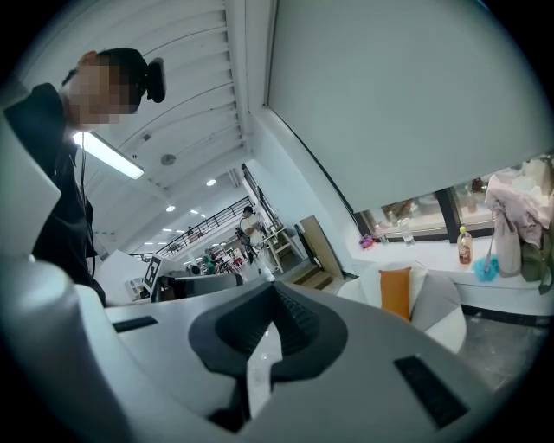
<question>Of pixel <267, 118> and pixel <296, 273>, which has the smaller depth? Format: JSON</question>
<answer>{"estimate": "pixel <267, 118>"}</answer>
<question>Of pixel <170, 195> and pixel <178, 147>, which has the smaller depth? Format: JSON</question>
<answer>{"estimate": "pixel <178, 147>"}</answer>
<question>Of pixel <248, 157> and pixel <219, 144>, which has the smaller depth? Format: JSON</question>
<answer>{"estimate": "pixel <219, 144>"}</answer>
<question>So how far away from us is pixel <203, 179> in this picture? Give it in metres. Format: JSON</question>
<answer>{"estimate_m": 2.34}</answer>
<question>Estimate the real-world distance between pixel <178, 147> and pixel <248, 157>. Give it in metres. Format: JSON</question>
<answer>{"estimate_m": 1.34}</answer>
